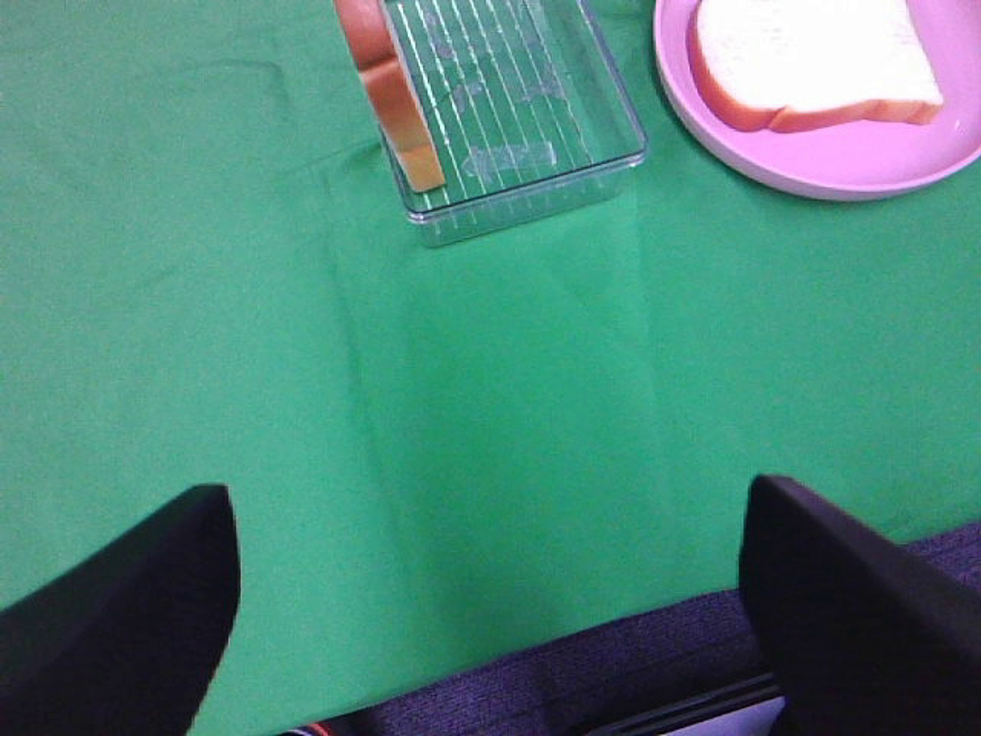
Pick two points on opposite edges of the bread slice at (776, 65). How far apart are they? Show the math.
Real size ≈ 13.5 cm
Edge pixels: (692, 65), (929, 65)
Size in the image = 929 − 692 = 237 px
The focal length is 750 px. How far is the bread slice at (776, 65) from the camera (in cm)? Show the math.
Distance = focal length × real size / size in the image = 750 × 13.5 / 237 = 42.7 cm
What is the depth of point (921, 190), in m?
0.441
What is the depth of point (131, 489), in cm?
38.3
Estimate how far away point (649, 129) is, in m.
0.454
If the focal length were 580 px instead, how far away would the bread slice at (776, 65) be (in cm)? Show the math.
Distance = focal length × real size / size in the image = 580 × 13.5 / 237 = 33.0 cm
